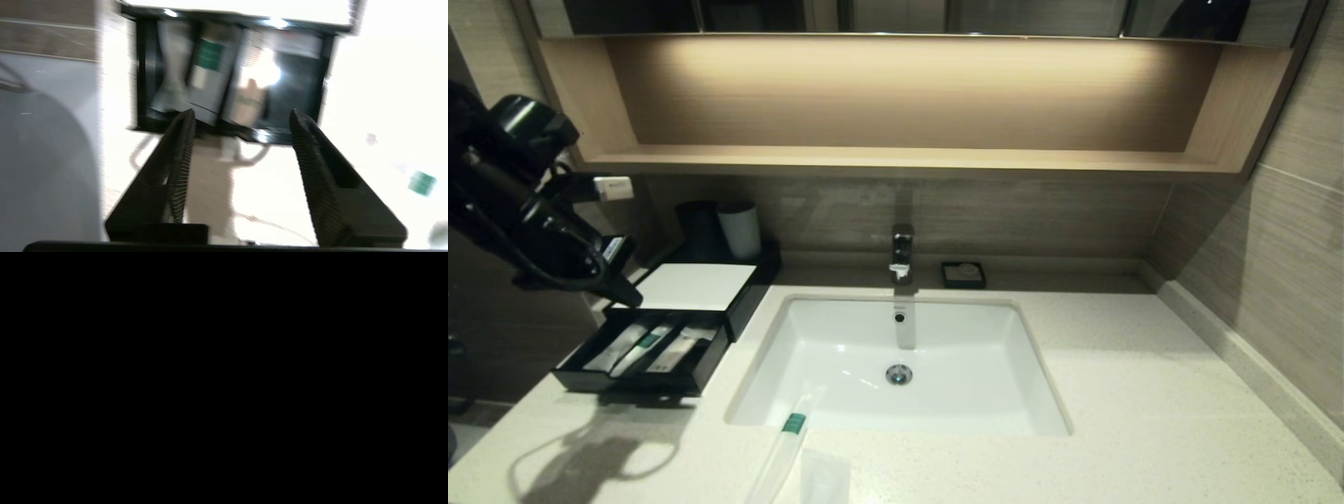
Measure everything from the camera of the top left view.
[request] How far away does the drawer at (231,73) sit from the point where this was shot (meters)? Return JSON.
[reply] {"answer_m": 0.254}
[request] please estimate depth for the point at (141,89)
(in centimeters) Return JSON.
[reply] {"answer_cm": 24.9}
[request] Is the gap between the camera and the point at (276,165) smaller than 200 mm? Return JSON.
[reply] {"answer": false}
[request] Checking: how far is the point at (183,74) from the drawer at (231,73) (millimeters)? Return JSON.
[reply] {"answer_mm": 55}
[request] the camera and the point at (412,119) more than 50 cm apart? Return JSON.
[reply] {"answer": false}
